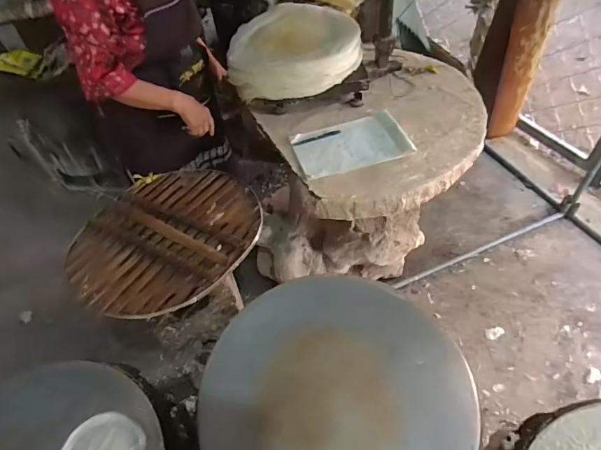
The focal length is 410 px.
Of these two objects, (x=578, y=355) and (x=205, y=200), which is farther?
(x=578, y=355)

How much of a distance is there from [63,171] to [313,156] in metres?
1.583

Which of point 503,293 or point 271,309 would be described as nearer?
point 271,309

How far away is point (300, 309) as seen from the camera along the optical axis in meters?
0.677

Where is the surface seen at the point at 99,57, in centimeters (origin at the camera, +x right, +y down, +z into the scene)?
(-49.5, -41.3, 100.3)

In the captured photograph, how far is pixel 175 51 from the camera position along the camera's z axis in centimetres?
110.5

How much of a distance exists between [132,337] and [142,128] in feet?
2.721

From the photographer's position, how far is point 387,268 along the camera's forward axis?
160.4 centimetres

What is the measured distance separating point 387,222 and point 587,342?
2.841 ft

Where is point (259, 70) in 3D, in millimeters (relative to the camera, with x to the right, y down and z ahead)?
(-114, -429, 1125)

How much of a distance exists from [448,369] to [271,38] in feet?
3.419

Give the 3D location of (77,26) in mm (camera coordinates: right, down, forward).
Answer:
(-531, -474, 969)

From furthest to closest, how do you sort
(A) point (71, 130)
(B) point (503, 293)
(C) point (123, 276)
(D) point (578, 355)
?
(A) point (71, 130)
(B) point (503, 293)
(D) point (578, 355)
(C) point (123, 276)

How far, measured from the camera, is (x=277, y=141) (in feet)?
3.740

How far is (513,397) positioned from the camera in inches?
52.56

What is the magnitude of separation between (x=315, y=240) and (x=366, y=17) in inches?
50.29

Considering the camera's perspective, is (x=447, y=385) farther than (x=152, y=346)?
No

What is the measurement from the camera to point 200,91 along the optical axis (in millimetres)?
1212

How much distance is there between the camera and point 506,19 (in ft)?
6.608

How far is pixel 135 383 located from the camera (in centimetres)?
63.9

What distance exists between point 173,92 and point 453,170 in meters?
0.757

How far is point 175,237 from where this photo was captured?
83.3 cm

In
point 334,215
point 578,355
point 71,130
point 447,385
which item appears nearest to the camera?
point 447,385
